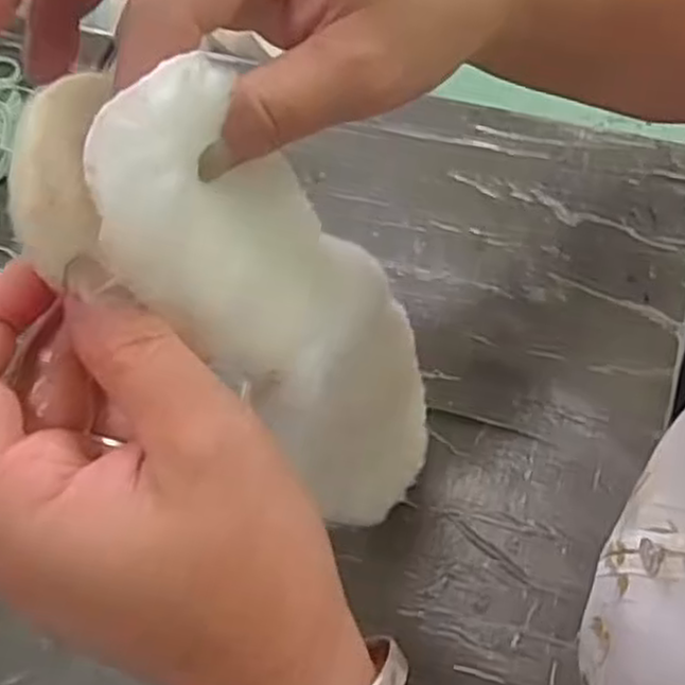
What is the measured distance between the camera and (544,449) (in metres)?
0.426

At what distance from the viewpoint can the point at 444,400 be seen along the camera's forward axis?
442 millimetres

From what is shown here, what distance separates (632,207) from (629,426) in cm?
13.3

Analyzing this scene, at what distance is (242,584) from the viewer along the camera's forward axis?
181 mm

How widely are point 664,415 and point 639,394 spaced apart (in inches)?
0.66

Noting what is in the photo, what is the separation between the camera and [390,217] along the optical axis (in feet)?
1.584

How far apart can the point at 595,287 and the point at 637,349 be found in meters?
0.043

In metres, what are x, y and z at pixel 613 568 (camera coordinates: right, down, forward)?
(0.112, 0.093, 0.322)

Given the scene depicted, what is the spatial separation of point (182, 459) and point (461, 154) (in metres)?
0.357

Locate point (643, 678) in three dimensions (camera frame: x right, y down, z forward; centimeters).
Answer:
(10.9, 12.1, 28.3)

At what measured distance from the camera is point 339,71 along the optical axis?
214mm

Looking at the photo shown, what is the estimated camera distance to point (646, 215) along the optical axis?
0.457 meters

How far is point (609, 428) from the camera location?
1.383 feet

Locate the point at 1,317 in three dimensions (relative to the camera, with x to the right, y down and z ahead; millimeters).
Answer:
(-79, -6, 197)

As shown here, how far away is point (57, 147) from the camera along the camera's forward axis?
0.663 feet

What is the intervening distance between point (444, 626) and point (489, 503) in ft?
0.215

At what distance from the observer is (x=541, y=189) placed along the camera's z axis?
1.553 feet
